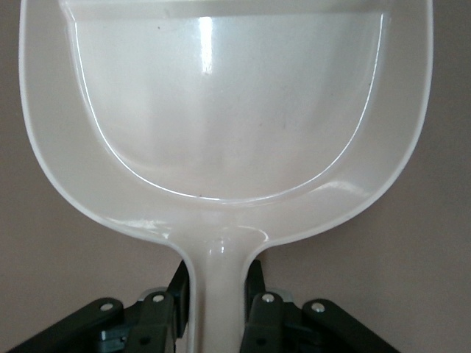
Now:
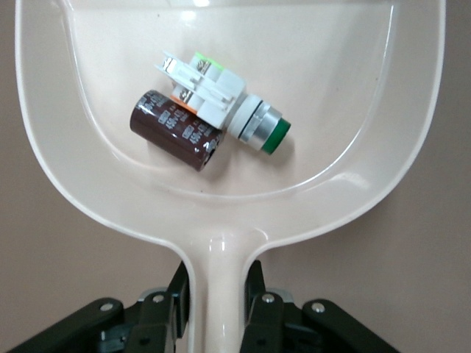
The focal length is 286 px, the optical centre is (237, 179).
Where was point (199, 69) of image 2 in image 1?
moved
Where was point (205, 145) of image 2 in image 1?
moved
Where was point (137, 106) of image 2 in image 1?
moved
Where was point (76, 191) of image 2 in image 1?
moved
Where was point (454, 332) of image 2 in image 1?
[399, 323]
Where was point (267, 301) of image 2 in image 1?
on the gripper
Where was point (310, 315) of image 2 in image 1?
on the gripper
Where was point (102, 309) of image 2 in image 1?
on the gripper
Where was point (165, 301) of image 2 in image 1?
on the gripper
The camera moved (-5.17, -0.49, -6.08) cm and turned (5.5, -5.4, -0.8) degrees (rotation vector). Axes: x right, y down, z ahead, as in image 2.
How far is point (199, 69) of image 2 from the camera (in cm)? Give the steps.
Match in image 1: it moved, so can't triangulate
Estimated depth ≈ 19.7 cm
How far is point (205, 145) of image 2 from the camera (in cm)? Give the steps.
Match in image 1: it moved, so can't triangulate
Estimated depth ≈ 19.4 cm
